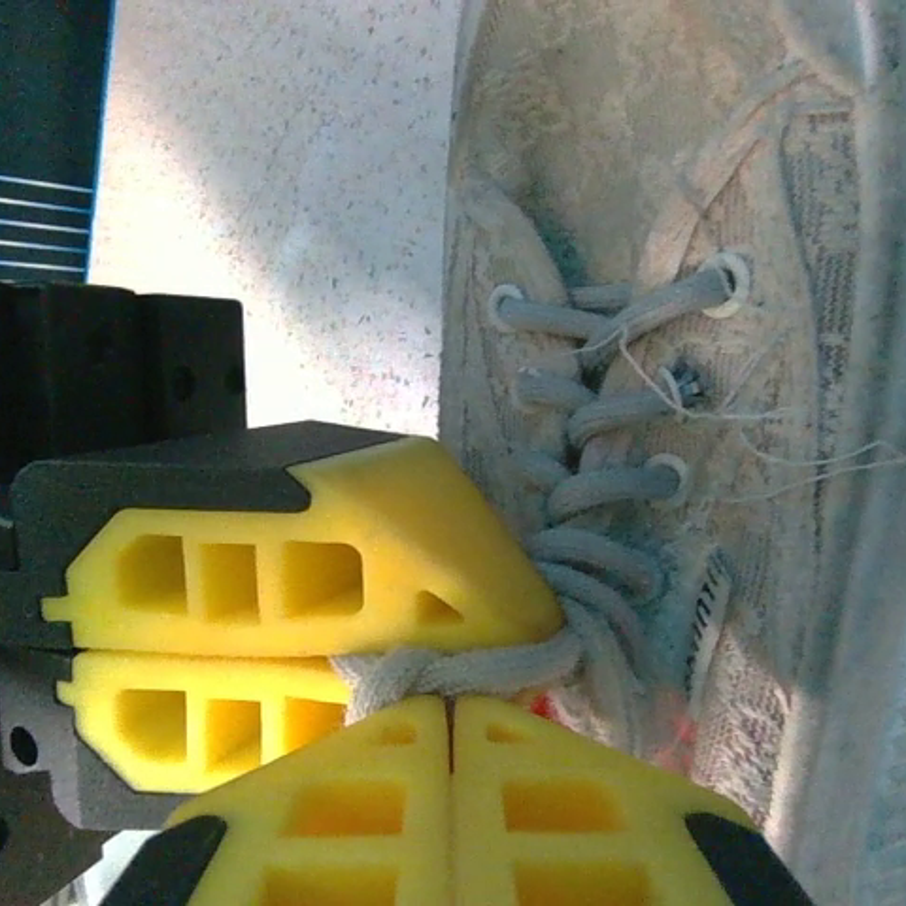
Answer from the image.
* **fingertip move to the sneaker:** Right by 4 cm; up by 4 cm; forward by 3 cm
